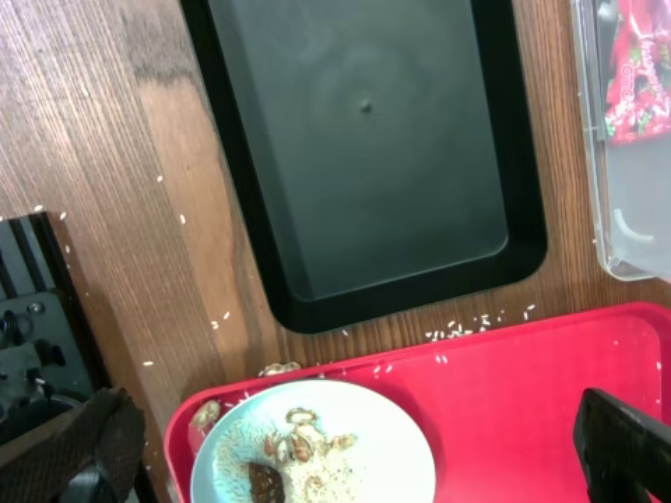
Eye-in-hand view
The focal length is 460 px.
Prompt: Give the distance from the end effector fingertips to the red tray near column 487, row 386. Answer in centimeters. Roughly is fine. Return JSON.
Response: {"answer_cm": 29}

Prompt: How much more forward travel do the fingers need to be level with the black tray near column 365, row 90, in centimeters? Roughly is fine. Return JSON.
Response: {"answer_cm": 25}

